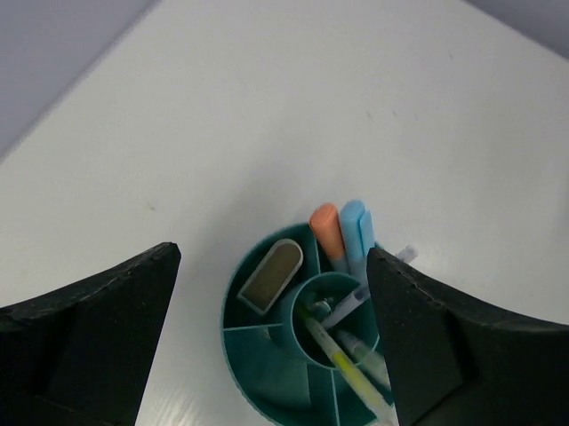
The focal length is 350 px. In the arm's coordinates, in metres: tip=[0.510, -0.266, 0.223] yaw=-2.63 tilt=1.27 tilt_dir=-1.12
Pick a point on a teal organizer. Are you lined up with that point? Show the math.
Teal organizer: at (279, 368)
Where the gripper would land if it went straight down: (247, 300)
Gap right in the picture ≈ 0.032 m
Gap up in the picture ≈ -0.051 m
Picture right, in the arm's axes = (cos(yaw), sin(yaw)) = (cos(-2.63), sin(-2.63)) = (-0.872, -0.490)
Picture up, in the arm's axes = (-sin(yaw), cos(yaw)) = (0.490, -0.872)
Move = gap right × picture right + gap up × picture up = 0.032 × (-0.872, -0.490) + (-0.051) × (0.490, -0.872) = (-0.053, 0.029) m
New position = tip + move = (0.510, -0.266) + (-0.053, 0.029) = (0.457, -0.237) m
Distance to move = √((-0.053)² + 0.029²) = 0.060 m
Lined up (within 0.02 m)? 0.060 ≥ 0.02, so no
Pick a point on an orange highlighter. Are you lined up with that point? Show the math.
Orange highlighter: at (324, 219)
Where the gripper would land if it went straight down: (247, 300)
Gap right in the picture ≈ 0.048 m
Gap up in the picture ≈ 0.050 m
Picture right, in the arm's axes = (cos(yaw), sin(yaw)) = (cos(-2.63), sin(-2.63)) = (-0.872, -0.490)
Picture up, in the arm's axes = (-sin(yaw), cos(yaw)) = (0.490, -0.872)
Move = gap right × picture right + gap up × picture up = 0.048 × (-0.872, -0.490) + 0.050 × (0.490, -0.872) = (-0.017, -0.067) m
New position = tip + move = (0.510, -0.266) + (-0.017, -0.067) = (0.493, -0.333) m
Distance to move = √((-0.017)² + (-0.067)²) = 0.069 m
Lined up (within 0.02 m)? 0.069 ≥ 0.02, so no
